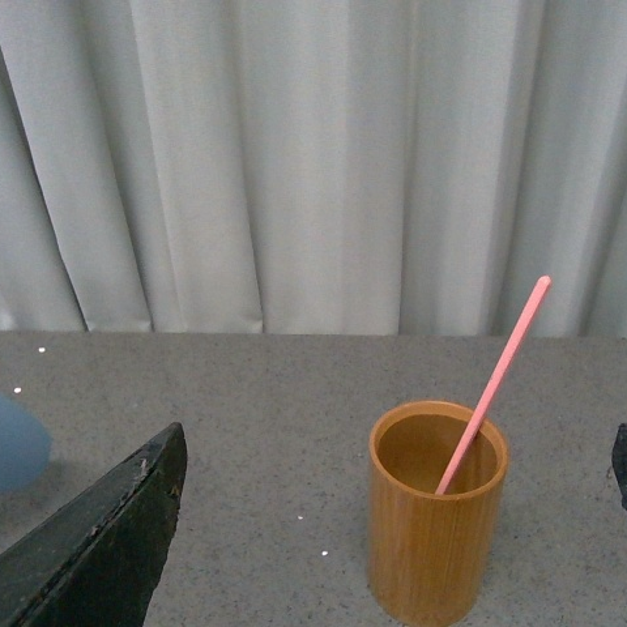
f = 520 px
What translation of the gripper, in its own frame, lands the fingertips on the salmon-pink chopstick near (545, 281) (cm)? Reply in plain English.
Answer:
The TCP reaches the salmon-pink chopstick near (545, 281) after a tool-frame translation of 11.0 cm right, 6.6 cm down and 20.6 cm forward.
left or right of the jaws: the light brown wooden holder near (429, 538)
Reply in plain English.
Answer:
Horizontally, the light brown wooden holder near (429, 538) is offset from the gripper to the right.
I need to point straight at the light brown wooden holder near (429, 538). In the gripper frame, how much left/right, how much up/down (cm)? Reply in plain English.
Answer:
Aligning the claw with the light brown wooden holder near (429, 538) in the end effector's frame takes 3.9 cm right and 18.6 cm down.
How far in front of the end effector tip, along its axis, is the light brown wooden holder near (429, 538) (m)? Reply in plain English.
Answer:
To be level with the light brown wooden holder near (429, 538), the gripper must still advance 0.118 m.
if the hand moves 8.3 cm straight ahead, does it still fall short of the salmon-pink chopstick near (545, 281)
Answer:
yes
